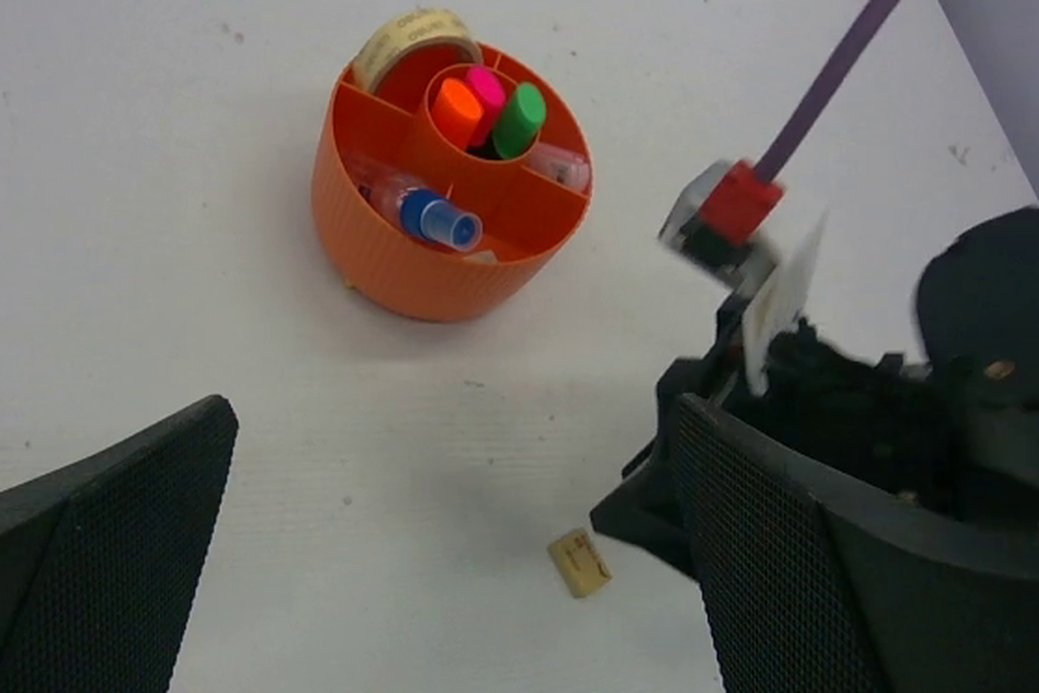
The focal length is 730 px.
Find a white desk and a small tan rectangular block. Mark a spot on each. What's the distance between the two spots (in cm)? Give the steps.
White desk: at (99, 157), depth ~ 40.9 cm
Small tan rectangular block: at (578, 561), depth ~ 40.2 cm
Difference in the image plane ~ 35.3 cm
Depth difference = 40.9 - 40.2 = 0.7 cm
Distance = sqrt(difference in the image plane**2 + depth difference**2) = sqrt(35.3**2 + 0.7**2) = 35.3 cm
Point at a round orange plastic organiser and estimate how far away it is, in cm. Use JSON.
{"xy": [418, 259], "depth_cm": 35.6}
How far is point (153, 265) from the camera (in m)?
0.396
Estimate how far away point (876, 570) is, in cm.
7.5
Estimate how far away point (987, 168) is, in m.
0.739
